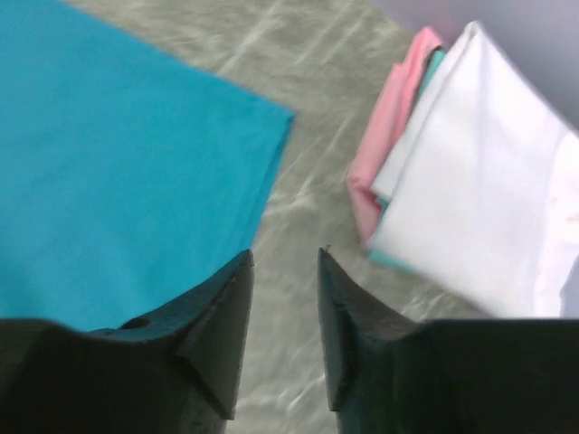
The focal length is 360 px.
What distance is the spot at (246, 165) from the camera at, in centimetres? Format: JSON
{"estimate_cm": 30.2}
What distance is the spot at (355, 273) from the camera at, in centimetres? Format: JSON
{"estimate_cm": 35.3}
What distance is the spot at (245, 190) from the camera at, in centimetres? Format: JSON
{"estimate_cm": 30.4}
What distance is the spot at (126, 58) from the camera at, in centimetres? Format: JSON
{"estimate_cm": 26.1}
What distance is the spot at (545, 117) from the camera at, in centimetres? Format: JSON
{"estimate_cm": 32.2}
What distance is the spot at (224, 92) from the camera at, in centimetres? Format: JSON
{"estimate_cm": 29.0}
